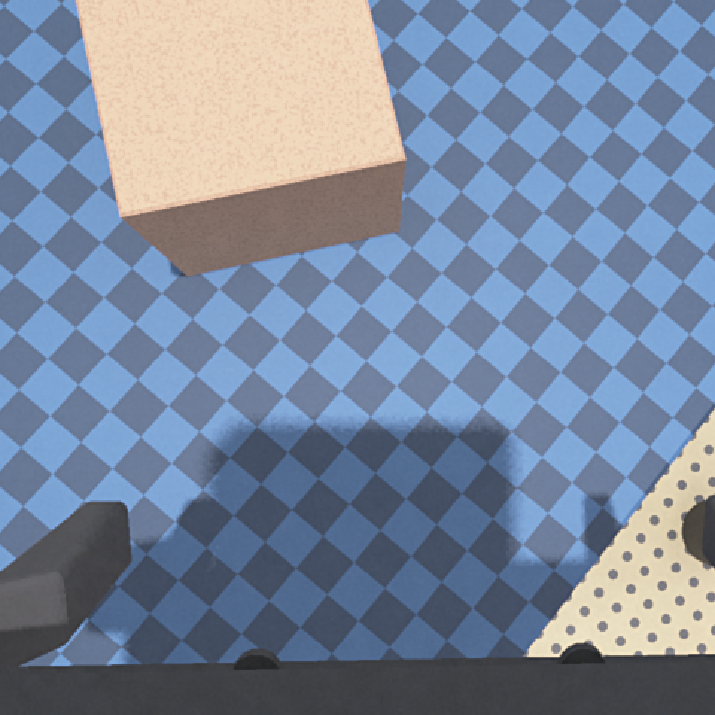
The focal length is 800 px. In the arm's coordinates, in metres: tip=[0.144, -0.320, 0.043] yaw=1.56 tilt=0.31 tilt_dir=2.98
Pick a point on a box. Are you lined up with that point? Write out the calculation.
Box: at (245, 125)
Where the gripper would land: (402, 493)
Error right in the picture ≈ -0.038 m
Error up in the picture ≈ 0.091 m
Picture right, in the arm's axes = (cos(yaw), sin(yaw)) = (cos(1.56), sin(1.56)) = (0.011, 1.000)
Picture up, in the arm's axes = (-sin(yaw), cos(yaw)) = (-1.000, 0.011)
Move = error right × picture right + error up × picture up = -0.038 × (0.011, 1.000) + 0.091 × (-1.000, 0.011) = (-0.091, -0.037) m
Goal = tip + move = (0.144, -0.320) + (-0.091, -0.037) = (0.053, -0.357) m
Length of the move = √((-0.091)² + (-0.037)²) = 0.098 m
Lined up (within 0.02 m)? 0.098 ≥ 0.02, so no
